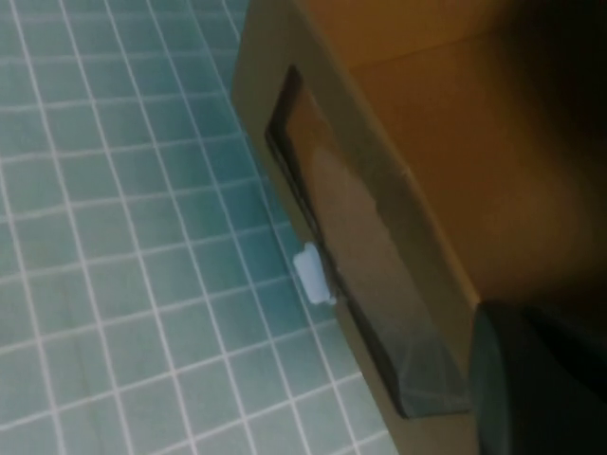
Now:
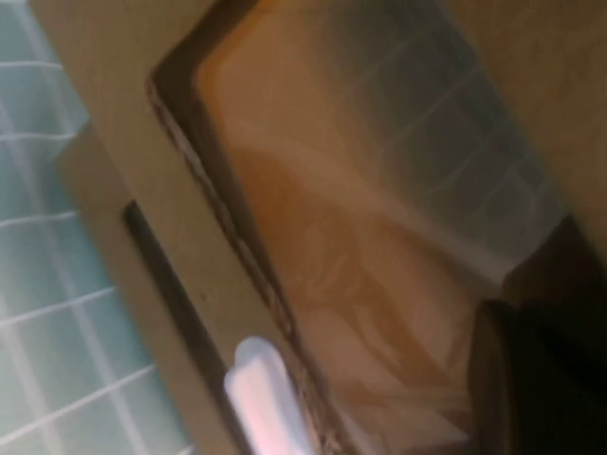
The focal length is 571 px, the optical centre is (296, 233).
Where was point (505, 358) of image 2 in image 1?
on the gripper
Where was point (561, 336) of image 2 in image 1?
on the gripper
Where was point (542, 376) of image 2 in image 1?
on the gripper
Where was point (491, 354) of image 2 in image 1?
on the gripper
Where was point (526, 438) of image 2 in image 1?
on the gripper
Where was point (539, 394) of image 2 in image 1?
on the gripper
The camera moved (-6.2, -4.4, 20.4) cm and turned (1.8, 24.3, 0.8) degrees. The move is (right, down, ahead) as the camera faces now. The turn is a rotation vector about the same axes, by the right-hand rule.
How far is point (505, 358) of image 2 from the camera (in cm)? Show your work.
Same point in image 1: it moves with the camera, so can't triangulate
Depth ≈ 8.8 cm
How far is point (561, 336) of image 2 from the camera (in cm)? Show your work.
Same point in image 1: it moves with the camera, so can't triangulate
Depth ≈ 10.1 cm
